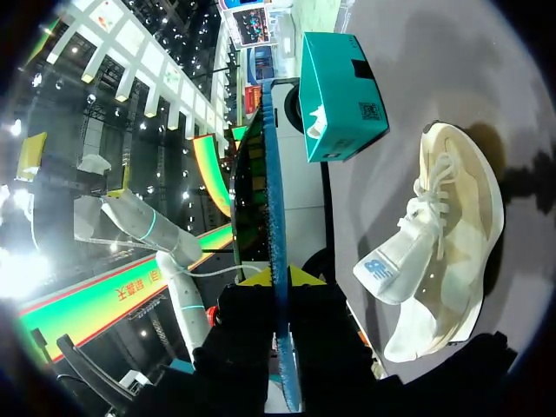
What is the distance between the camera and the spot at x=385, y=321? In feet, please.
1.1 ft
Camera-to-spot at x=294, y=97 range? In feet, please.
8.6 ft
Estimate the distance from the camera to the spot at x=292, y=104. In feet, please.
8.6 ft
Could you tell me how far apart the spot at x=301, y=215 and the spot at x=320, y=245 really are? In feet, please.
1.7 ft
